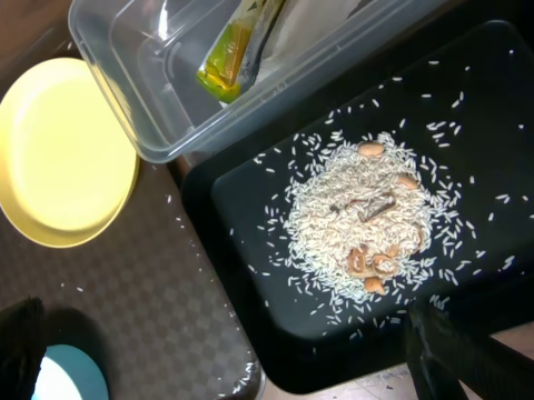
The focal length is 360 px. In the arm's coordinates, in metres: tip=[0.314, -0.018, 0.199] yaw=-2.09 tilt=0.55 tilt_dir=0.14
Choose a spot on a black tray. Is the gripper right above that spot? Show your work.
Black tray: at (521, 161)
Spot straight below the gripper: (312, 242)
Gap right in the image ~ 0.135 m
Gap up in the image ~ 0.060 m
Image right, in the arm's axes = (cos(yaw), sin(yaw)) = (cos(-2.09), sin(-2.09)) = (-0.496, -0.868)
Image up, in the arm's axes = (-sin(yaw), cos(yaw)) = (0.868, -0.496)
Move = gap right * image right + gap up * image up = 0.135 * (-0.496, -0.868) + 0.060 * (0.868, -0.496) = (-0.015, -0.147) m
Target = tip + move = (0.314, -0.018) + (-0.015, -0.147) = (0.299, -0.165) m
Distance to move = sqrt((-0.015)**2 + (-0.147)**2) = 0.148 m
Lined up (within 0.02 m)? 0.148 >= 0.02, so no
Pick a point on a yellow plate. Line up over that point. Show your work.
Yellow plate: at (63, 159)
Spot straight below the gripper: (312, 242)
Gap right in the image ~ -0.249 m
Gap up in the image ~ 0.073 m
Image right, in the arm's axes = (cos(yaw), sin(yaw)) = (cos(-2.09), sin(-2.09)) = (-0.496, -0.868)
Image up, in the arm's axes = (-sin(yaw), cos(yaw)) = (0.868, -0.496)
Move = gap right * image right + gap up * image up = -0.249 * (-0.496, -0.868) + 0.073 * (0.868, -0.496) = (0.187, 0.180) m
Target = tip + move = (0.314, -0.018) + (0.187, 0.180) = (0.501, 0.162) m
Distance to move = sqrt(0.187**2 + 0.180**2) = 0.260 m
Lined up before the move (within 0.02 m)? 0.260 >= 0.02, so no
